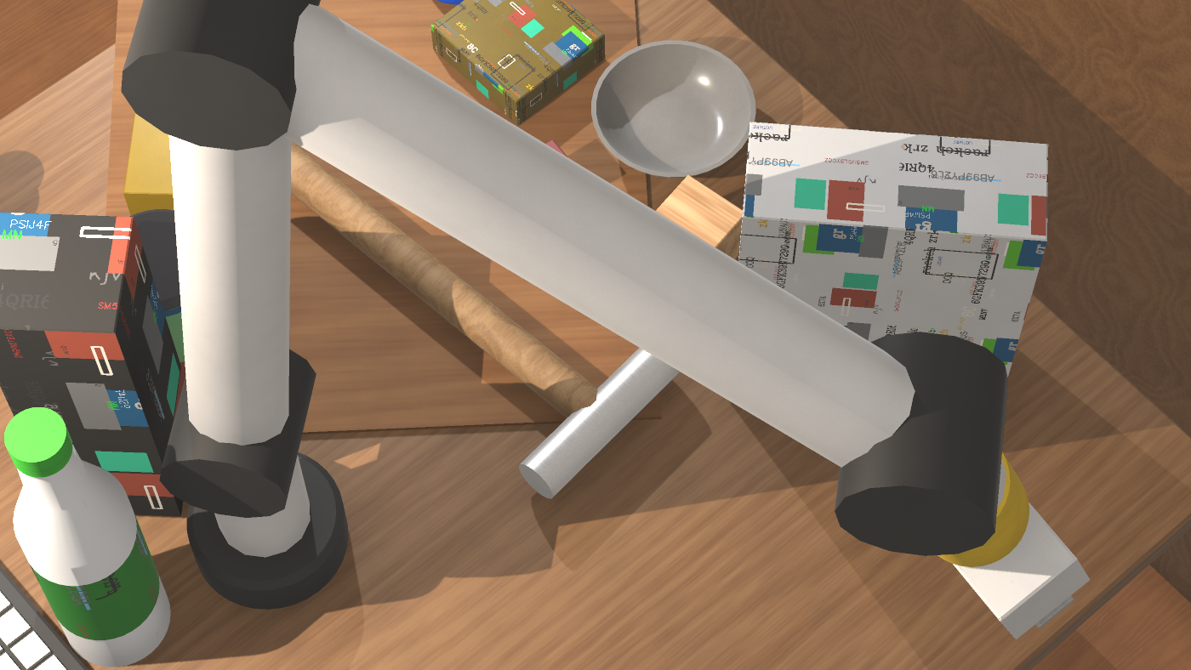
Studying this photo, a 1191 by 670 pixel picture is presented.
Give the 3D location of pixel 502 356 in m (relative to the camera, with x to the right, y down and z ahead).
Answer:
(-0.055, 0.013, 1.487)

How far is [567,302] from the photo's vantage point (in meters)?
1.042

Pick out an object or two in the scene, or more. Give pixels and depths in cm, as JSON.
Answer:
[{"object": "bottle", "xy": [84, 545], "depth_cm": 129.0}]

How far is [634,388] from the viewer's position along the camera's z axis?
1.469m

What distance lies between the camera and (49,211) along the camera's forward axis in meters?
1.563

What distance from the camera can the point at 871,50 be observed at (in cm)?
199.7

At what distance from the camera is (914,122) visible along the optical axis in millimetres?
2012

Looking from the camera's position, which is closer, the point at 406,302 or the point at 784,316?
the point at 784,316

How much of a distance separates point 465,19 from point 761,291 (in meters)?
0.595

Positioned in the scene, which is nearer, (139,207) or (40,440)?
(40,440)

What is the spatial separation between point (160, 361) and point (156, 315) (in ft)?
0.095

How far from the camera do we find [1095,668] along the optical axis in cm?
211.5

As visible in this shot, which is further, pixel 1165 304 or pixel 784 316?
pixel 1165 304

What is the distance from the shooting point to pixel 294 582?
1.408 m

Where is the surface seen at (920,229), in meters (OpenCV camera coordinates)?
(0.168, -0.055, 1.311)

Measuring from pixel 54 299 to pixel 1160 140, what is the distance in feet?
2.695

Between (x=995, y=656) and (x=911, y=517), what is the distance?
37.7 centimetres

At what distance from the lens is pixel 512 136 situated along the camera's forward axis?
101.8 cm
